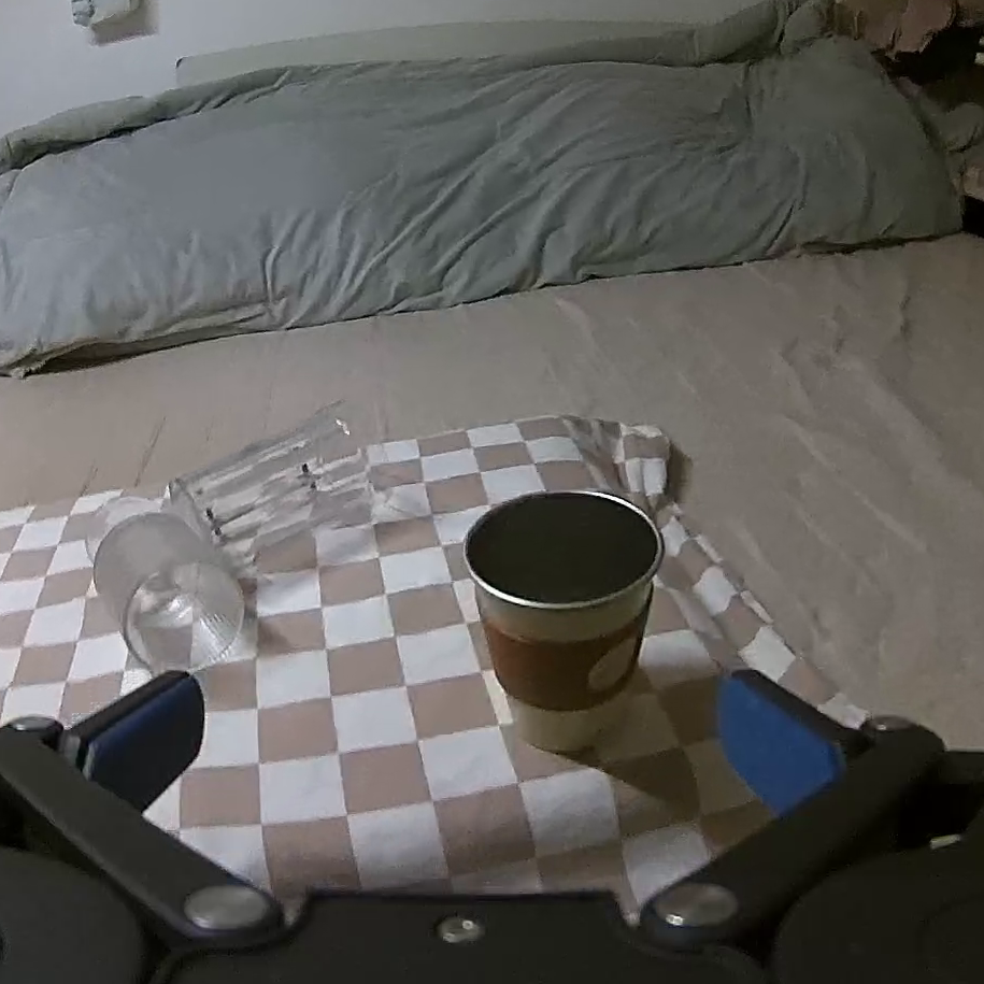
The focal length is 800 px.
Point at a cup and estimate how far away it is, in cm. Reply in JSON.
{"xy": [560, 569], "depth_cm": 32.8}
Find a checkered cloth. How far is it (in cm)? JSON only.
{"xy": [357, 758], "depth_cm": 36.2}
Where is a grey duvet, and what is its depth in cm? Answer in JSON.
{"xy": [291, 196], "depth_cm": 109.9}
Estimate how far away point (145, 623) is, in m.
0.436
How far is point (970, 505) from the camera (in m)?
0.594
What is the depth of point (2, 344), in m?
1.011
